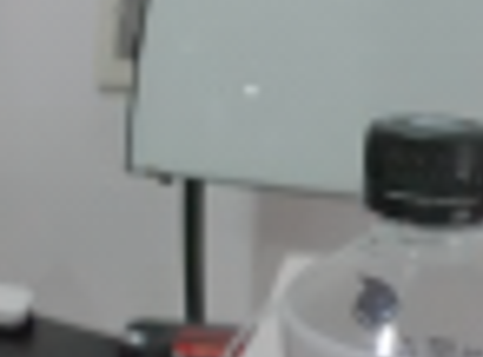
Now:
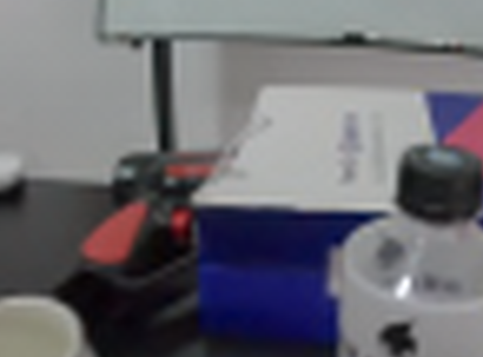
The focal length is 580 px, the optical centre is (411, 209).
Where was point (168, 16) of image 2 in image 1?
[199, 155]
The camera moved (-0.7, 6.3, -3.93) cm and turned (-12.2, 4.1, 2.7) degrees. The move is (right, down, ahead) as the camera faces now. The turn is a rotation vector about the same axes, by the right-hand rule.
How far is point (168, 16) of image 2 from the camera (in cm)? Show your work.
Same point in image 1: (199, 155)
Lens distortion: too large to triangulate
Estimated depth ≈ 78.9 cm
